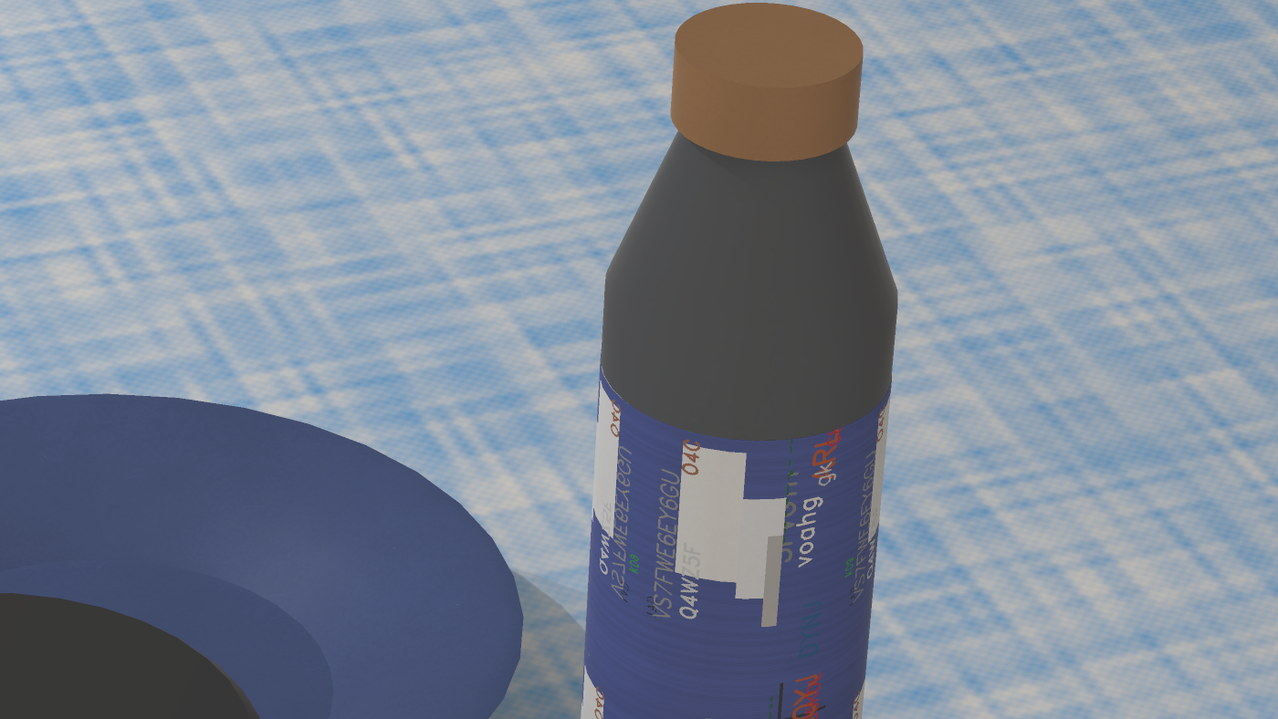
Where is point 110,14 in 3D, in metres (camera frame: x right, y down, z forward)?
(-0.118, -0.077, 1.103)

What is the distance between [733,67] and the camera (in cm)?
77.2

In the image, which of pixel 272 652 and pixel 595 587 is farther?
pixel 272 652

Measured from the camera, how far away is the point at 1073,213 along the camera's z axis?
104.4cm

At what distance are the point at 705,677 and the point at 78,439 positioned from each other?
158mm

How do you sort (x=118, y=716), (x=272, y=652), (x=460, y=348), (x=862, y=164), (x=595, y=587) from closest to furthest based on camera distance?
(x=118, y=716), (x=595, y=587), (x=272, y=652), (x=460, y=348), (x=862, y=164)

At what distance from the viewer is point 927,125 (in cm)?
107.6

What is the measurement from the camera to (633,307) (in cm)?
78.9

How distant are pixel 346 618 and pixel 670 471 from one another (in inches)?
4.26

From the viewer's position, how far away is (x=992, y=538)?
3.052 feet

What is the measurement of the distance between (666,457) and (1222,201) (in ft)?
0.95

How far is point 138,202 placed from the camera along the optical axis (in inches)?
40.45

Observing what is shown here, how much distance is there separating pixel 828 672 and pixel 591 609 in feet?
0.14

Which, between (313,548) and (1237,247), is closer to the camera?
(313,548)

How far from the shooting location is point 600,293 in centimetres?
100.4

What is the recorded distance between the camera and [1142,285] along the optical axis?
1019 millimetres

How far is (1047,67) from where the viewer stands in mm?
1103

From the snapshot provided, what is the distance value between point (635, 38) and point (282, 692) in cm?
27.9

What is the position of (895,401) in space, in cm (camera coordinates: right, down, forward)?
(5.1, 0.8, 97.3)

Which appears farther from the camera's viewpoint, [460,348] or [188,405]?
[460,348]

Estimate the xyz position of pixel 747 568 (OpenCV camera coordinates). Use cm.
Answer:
(1.8, 3.4, 80.1)

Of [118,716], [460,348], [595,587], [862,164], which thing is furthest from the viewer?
[862,164]

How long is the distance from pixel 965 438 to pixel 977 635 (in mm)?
70
